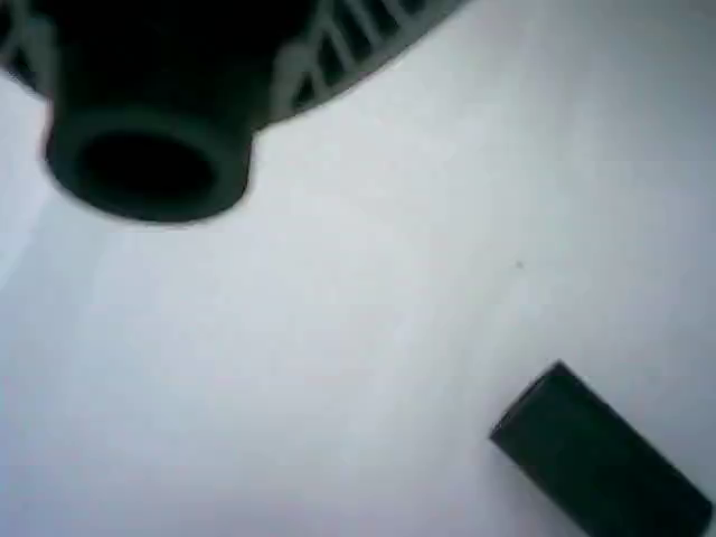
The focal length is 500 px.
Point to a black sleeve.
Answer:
(604,457)

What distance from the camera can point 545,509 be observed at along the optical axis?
235 millimetres

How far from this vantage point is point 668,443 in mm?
241
